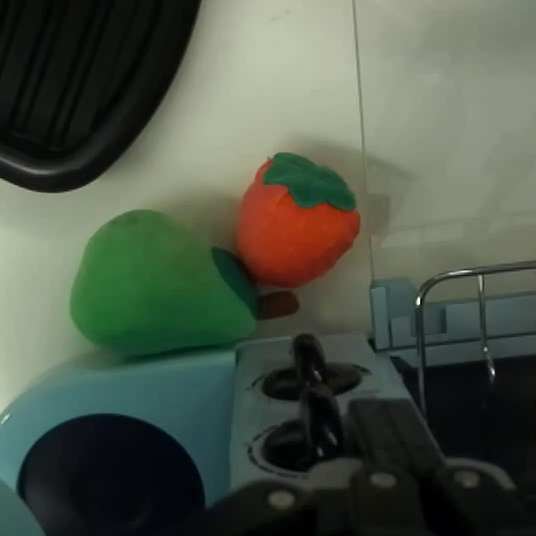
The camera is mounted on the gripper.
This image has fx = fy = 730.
Q1. Tell me if the green toy fruit @ (161,294) would slide into a 10 cm opening without touching the sides.
A1. yes

Q2. Width of the plush strawberry @ (299,216) please. Give it in centimeters. Number only.
A2. 4.9

